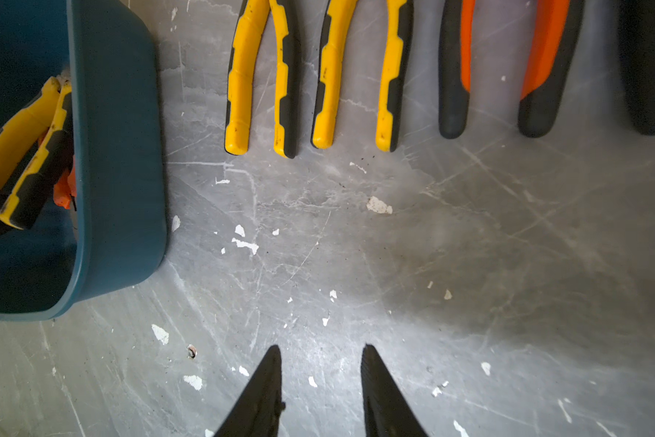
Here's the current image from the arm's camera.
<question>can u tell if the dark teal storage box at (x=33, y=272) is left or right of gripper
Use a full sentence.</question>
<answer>In the photo, the dark teal storage box at (x=33, y=272) is found to the left of the gripper.</answer>
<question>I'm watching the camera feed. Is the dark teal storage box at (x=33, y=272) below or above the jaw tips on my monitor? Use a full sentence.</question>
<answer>In the photo, the dark teal storage box at (x=33, y=272) is above the jaw tips.</answer>
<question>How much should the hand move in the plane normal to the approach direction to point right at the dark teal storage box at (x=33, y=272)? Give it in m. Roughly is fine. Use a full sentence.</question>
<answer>It's 0.25 m left and 0.05 m down in the gripper's frame.</answer>
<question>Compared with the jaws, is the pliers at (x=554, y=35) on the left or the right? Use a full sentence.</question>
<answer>To bring the tool in line with the pliers at (x=554, y=35), nudge it right.</answer>
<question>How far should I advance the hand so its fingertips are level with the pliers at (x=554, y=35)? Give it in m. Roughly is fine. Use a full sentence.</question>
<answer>In the pointing direction, the distance still to close between the jaws and the pliers at (x=554, y=35) is 0.07 m.</answer>
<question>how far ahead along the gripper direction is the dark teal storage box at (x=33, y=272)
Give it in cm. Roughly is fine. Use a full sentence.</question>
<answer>Projected onto the approach axis, the distance from the fingertips to the dark teal storage box at (x=33, y=272) comes to 11 cm.</answer>
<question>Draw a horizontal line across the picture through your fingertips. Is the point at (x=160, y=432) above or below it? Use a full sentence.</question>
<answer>The point at (x=160, y=432) appears below the fingertips in the picture.</answer>
